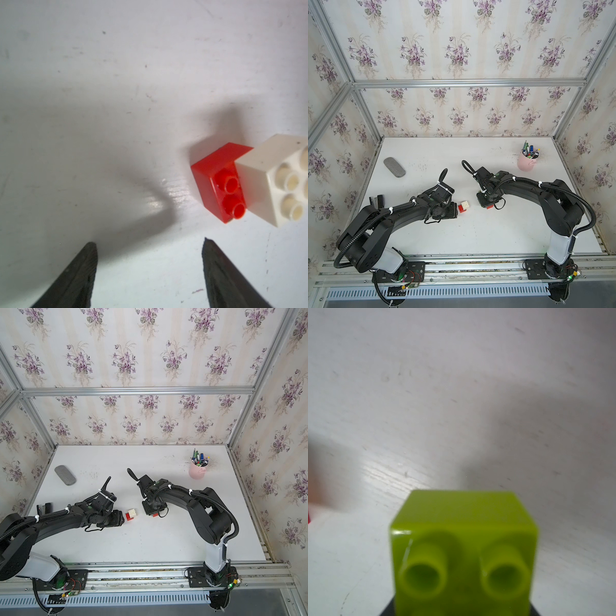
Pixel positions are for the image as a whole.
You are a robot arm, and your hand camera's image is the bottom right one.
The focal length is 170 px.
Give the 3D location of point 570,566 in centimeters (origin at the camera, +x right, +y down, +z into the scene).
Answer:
(7.0, 6.3, 11.4)

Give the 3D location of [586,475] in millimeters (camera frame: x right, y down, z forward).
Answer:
(67, 7, 95)

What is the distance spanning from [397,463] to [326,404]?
0.143 feet

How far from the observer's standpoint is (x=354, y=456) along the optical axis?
9.1 cm

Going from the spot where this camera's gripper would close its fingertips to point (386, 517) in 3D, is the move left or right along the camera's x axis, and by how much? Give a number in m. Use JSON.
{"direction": "left", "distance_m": 0.043}

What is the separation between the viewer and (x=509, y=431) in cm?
8.8

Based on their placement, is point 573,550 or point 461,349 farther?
point 573,550

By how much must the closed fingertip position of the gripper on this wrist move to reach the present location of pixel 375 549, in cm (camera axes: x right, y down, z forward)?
(-5.3, 0.3, 1.5)

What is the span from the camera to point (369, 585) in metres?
0.121

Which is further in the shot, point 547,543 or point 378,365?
point 547,543

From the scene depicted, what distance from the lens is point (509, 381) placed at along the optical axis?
0.081 m

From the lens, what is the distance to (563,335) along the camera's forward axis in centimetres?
7.6

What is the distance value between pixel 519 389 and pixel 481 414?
0.066 feet

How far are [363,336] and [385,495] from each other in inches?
2.91

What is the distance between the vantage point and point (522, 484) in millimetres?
97

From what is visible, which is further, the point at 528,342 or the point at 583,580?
the point at 583,580

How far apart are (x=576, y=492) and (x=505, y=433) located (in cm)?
5.2

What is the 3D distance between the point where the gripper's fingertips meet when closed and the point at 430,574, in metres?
0.046

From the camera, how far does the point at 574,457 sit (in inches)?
3.64

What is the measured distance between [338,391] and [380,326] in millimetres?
35

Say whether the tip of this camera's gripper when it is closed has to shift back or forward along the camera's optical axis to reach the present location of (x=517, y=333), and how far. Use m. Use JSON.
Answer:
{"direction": "back", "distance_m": 0.020}

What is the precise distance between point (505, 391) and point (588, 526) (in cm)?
8.8

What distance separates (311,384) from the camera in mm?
80

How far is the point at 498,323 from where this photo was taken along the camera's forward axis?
0.244 ft

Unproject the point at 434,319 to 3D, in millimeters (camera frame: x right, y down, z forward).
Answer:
(-12, -57, 73)
